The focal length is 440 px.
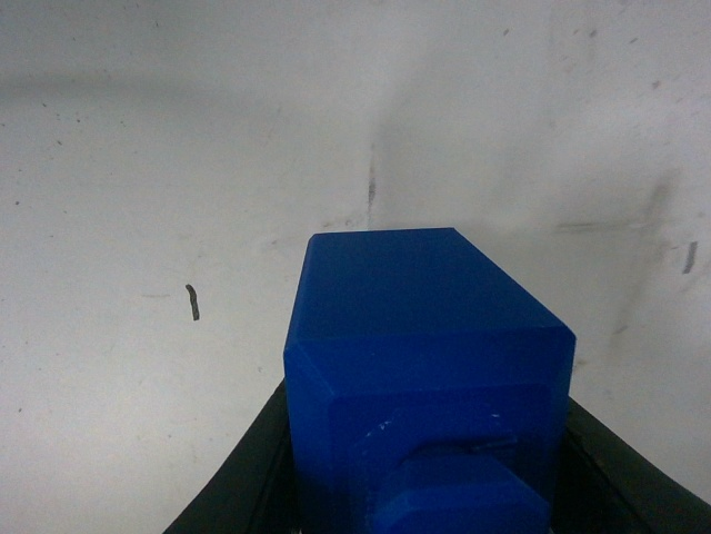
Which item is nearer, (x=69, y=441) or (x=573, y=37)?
(x=573, y=37)

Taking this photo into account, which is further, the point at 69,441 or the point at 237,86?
the point at 69,441

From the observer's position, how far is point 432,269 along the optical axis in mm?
100

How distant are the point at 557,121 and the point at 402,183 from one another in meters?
0.066

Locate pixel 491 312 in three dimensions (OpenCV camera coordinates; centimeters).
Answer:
(2.3, 0.7, 7.6)

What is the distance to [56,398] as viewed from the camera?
0.184 m

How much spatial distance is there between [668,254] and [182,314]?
21.4cm

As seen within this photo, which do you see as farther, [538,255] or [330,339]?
[538,255]

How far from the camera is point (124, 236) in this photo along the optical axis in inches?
6.60

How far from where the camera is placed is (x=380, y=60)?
162mm

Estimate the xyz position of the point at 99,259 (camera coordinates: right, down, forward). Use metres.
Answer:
(-0.098, -0.005, 0.169)

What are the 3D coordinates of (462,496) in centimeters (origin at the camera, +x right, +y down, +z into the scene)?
(1.5, 3.1, 6.1)

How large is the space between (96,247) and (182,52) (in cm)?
7.8

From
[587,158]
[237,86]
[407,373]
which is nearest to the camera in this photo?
[407,373]

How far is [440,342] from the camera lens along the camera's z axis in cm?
6.7

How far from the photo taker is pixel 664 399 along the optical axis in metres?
0.221

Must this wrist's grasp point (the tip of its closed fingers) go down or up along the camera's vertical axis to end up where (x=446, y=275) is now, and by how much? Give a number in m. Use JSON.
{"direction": "up", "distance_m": 0.022}

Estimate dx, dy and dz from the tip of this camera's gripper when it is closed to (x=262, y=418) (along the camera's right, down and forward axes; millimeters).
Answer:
(-24, 3, -22)

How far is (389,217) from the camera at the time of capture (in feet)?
0.590

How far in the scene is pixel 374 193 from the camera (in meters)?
0.176

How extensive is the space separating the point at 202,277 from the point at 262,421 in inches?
4.50

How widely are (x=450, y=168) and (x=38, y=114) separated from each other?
0.489 feet

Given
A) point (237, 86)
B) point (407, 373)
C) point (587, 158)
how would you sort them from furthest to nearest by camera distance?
point (587, 158) > point (237, 86) > point (407, 373)

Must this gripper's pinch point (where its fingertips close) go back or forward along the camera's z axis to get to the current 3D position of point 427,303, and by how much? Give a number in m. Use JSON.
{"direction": "back", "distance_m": 0.020}

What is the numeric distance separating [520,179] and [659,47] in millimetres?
72

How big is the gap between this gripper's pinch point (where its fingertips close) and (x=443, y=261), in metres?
0.029

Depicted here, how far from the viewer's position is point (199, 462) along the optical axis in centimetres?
20.5
